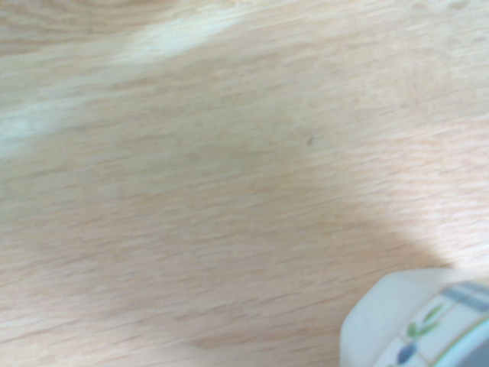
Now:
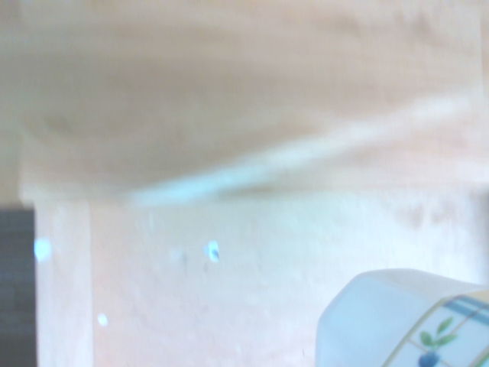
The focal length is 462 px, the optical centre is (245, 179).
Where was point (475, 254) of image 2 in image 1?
out of view
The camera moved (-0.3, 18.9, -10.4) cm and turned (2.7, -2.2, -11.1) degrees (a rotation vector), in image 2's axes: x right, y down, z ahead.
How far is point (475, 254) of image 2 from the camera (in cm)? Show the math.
Match in image 1: out of view, so can't triangulate
Estimated depth ≈ 36.4 cm
